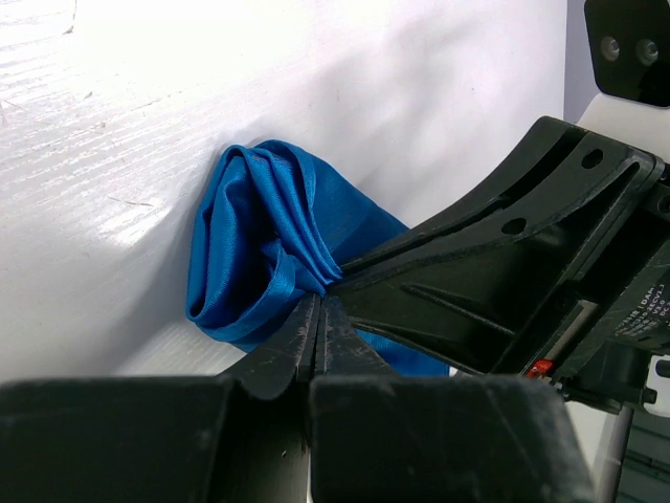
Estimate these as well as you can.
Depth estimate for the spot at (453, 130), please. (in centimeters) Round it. approx. 31 cm
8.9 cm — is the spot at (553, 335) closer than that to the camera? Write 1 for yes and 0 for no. 0
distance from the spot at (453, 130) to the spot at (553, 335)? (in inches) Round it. approx. 8 in
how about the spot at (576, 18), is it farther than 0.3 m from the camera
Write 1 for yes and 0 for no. 1
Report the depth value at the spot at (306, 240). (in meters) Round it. approx. 0.15 m
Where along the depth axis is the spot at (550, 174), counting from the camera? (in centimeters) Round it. approx. 15 cm
